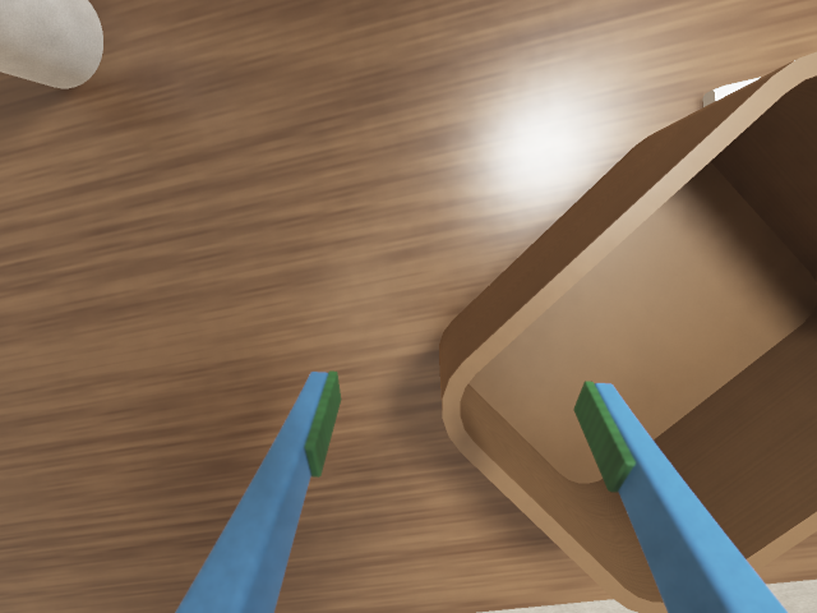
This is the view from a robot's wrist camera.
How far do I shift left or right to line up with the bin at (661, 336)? 13.1 cm to the right.
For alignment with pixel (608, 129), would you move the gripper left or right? Right.
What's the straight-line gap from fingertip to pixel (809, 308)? 24.1 cm.
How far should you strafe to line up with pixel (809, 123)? 14.0 cm to the right.
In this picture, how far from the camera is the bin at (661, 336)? 20.8 cm.
